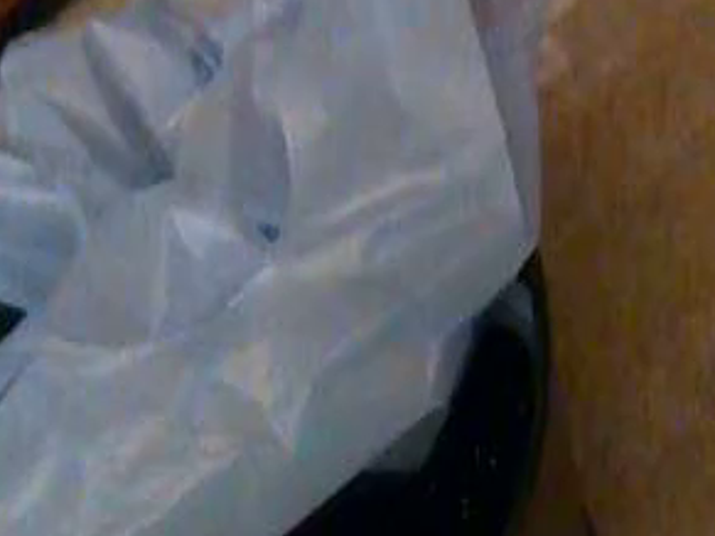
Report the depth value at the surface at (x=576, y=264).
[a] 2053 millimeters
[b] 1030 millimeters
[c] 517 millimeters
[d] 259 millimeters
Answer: c
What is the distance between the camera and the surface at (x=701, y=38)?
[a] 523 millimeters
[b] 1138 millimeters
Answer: a
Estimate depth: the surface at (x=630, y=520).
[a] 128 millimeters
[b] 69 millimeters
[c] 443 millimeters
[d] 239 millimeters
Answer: c
